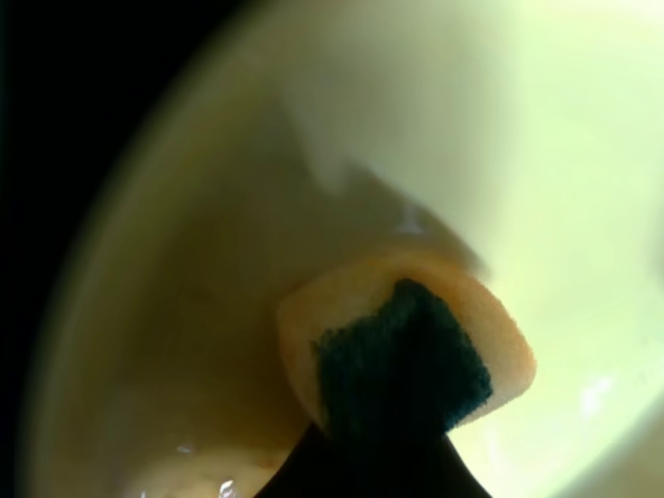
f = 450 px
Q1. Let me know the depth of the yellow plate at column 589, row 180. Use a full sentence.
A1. The z-distance from the camera to the yellow plate at column 589, row 180 is 99 mm.

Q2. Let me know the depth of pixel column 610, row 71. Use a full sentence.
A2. The z-distance from the camera to pixel column 610, row 71 is 88 mm.

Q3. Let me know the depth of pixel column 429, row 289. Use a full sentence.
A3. The z-distance from the camera to pixel column 429, row 289 is 83 mm.

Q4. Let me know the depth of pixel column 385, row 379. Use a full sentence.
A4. The z-distance from the camera to pixel column 385, row 379 is 75 mm.

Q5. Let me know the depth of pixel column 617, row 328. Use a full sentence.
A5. The z-distance from the camera to pixel column 617, row 328 is 126 mm.

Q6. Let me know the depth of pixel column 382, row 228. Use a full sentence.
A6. The z-distance from the camera to pixel column 382, row 228 is 84 mm.

